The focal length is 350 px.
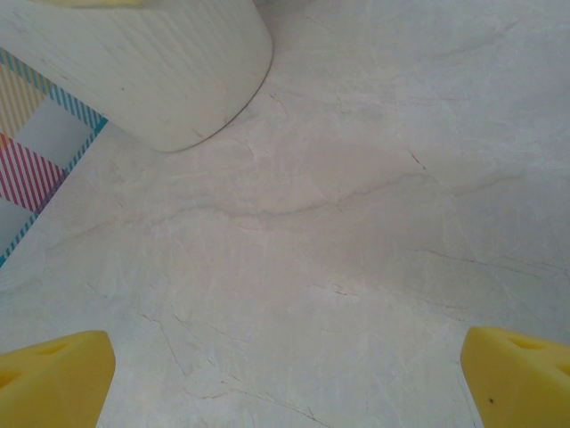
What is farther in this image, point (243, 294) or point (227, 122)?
point (227, 122)

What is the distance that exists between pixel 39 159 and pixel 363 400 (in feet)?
2.021

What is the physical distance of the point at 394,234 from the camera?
244 millimetres

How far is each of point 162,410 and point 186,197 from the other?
20.3 centimetres

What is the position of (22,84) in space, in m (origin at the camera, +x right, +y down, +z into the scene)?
(-0.397, -0.201, 0.533)

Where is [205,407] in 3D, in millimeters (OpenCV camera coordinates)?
(-55, 140, 253)

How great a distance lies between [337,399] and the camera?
21.3cm

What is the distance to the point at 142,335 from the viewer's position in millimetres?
316

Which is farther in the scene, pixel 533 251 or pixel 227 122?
pixel 227 122

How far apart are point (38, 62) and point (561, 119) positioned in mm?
418

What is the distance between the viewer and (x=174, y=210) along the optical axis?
0.378m

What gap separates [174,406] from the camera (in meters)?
0.266

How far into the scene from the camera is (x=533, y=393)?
6.8 cm

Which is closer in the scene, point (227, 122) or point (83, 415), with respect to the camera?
point (83, 415)

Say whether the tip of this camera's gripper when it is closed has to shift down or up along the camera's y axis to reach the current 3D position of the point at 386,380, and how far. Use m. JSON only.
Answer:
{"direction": "down", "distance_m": 0.062}

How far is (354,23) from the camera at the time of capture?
37.7 cm

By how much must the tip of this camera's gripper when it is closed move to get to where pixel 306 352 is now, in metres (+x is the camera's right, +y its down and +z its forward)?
(0.016, 0.058, 0.143)

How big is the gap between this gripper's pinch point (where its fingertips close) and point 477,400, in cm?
5.0

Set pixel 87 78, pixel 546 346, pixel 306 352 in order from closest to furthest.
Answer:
pixel 546 346 → pixel 306 352 → pixel 87 78

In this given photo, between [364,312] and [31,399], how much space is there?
0.195 metres

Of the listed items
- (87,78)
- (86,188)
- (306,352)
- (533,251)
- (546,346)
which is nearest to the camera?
(546,346)

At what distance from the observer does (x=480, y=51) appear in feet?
0.917

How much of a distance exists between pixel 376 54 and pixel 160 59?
0.203 meters

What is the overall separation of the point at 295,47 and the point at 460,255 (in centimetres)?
30.9

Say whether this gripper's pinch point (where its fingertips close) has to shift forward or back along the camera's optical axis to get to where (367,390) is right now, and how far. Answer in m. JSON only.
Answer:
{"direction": "forward", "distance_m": 0.115}

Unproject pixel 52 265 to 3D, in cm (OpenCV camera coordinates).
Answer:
(-29.6, 6.5, 45.0)

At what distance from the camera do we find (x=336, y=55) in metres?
0.365
